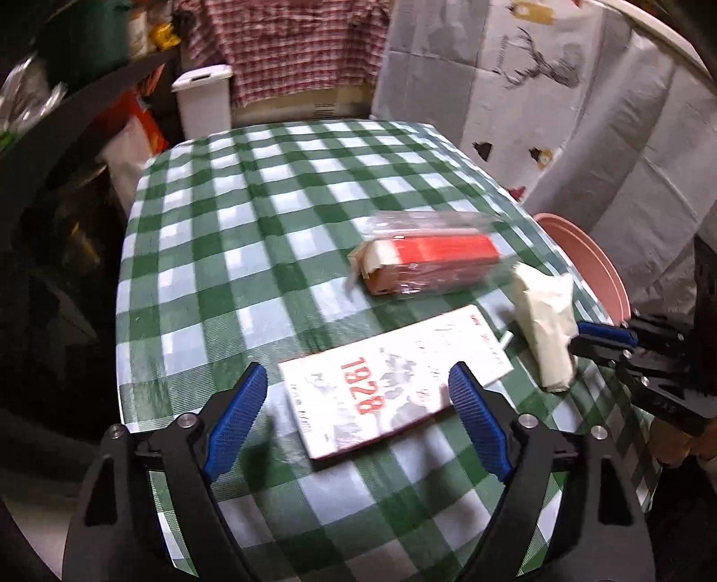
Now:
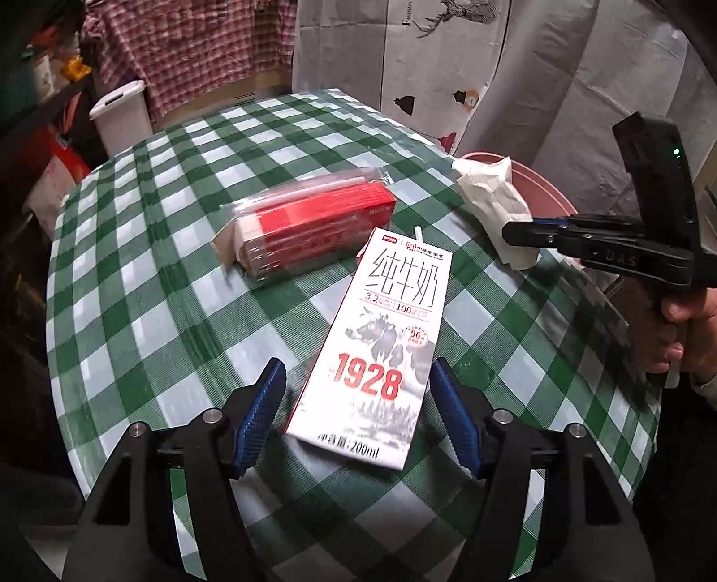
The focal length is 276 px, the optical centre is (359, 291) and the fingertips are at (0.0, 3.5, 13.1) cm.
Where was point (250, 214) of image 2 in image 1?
[387, 240]
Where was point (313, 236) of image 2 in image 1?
[435, 272]
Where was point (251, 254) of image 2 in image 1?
[384, 276]
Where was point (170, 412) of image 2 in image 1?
[273, 408]
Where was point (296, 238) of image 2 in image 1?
[424, 272]
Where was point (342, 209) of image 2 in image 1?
[463, 256]
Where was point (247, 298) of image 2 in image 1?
[367, 314]
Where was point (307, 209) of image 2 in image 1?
[434, 248]
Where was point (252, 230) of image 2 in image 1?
[388, 256]
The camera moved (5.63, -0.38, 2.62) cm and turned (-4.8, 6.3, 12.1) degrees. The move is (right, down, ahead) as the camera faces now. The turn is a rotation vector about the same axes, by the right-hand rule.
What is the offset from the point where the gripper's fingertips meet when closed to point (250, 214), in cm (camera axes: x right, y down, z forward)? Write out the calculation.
In image 1: (387, 240)
Lens distortion: too large to triangulate
Depth by eye ≈ 15.5 cm
Right of the camera ≈ -6.7 cm
Down from the camera ≈ -4.7 cm
From the fingertips = (right, down, depth) − fingertips = (-6.7, -4.7, 15.5) − (0.0, 3.5, 13.1) = (-6.7, -8.2, 2.4) cm
Would the fingertips close on that exact spot? no
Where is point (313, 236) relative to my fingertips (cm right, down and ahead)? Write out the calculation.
In image 1: (435, 272)
Lens distortion: small
With the camera's turn undone = (435, 272) rotated by (4.8, -6.3, -12.1) degrees = (396, 237)
Disparity in x = 396 − 313 = 83 px
Pixels from centre = 396 − 359 = 37 px
Depth = (focal length × move right − pixels from centre × move ahead) / disparity = (276 × 5.63 − 37 × 2.62) / 83 = (1553.88 − 96.94) / 83 = 1456.94 / 83 = 17.6 cm
Right of the camera = (x − centre x) × depth / focal length = (313 − 359) × 17.6 / 276 = -2.9 cm
Down from the camera = (y − centre y) × depth / focal length = (236 − 291) × 17.6 / 276 = -3.5 cm
From the fingertips = (right, down, depth) − fingertips = (-2.9, -3.5, 17.6) − (0.0, 3.5, 13.1) = (-2.9, -7.0, 4.5) cm
Would the fingertips close on that exact spot? no
